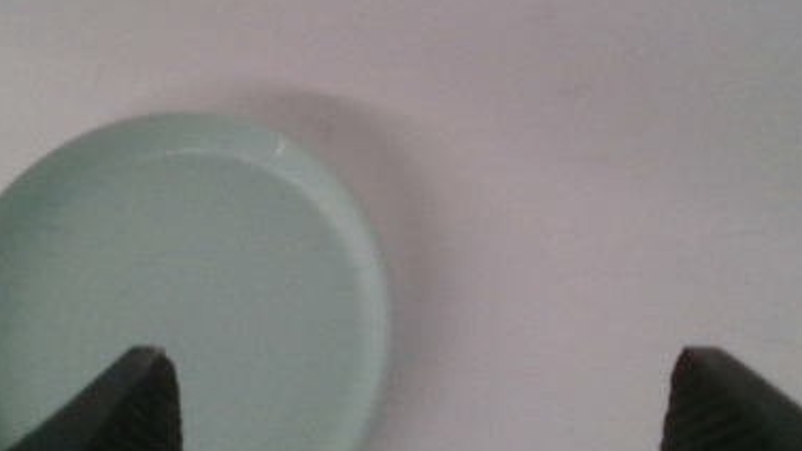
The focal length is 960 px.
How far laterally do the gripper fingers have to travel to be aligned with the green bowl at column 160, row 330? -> 0.097 m left
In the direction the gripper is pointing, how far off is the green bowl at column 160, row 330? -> Roughly 0.258 m
